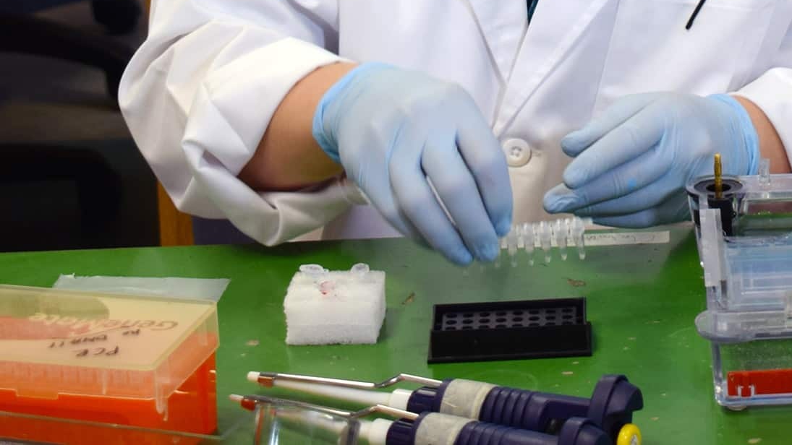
### Am I right that the white foam block is wider than 49 mm?
Yes.

### Confirm or deny: the blue nitrile glove near (x=651, y=157) is wider than 200 mm.
No.

### How much is the distance from the white foam block near (x=334, y=306) to the clear acrylic gel box near (x=774, y=279)? A rough figure will do.
Around 286 mm.

